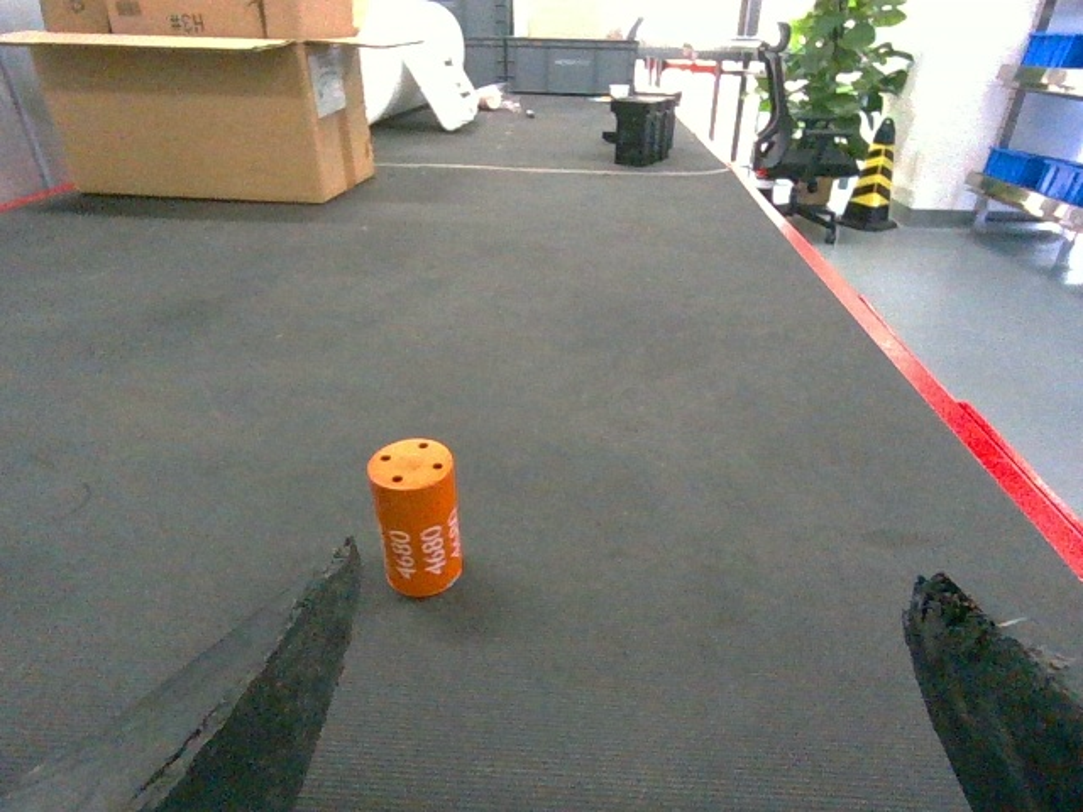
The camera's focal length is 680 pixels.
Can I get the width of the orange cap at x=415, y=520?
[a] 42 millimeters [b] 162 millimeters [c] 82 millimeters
[a] 42 millimeters
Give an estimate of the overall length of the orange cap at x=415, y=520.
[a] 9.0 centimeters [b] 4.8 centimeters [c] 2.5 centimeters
[a] 9.0 centimeters
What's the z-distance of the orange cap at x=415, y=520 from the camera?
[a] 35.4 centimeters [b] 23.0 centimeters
[a] 35.4 centimeters
